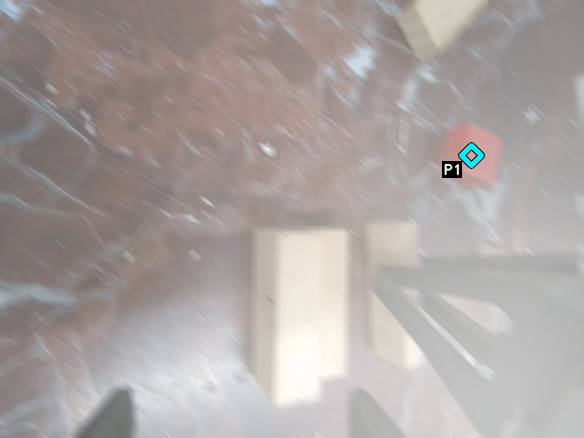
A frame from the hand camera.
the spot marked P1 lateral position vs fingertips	Right: 145 millimetres.
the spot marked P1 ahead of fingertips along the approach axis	135 millimetres.
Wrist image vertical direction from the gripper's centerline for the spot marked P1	Up.
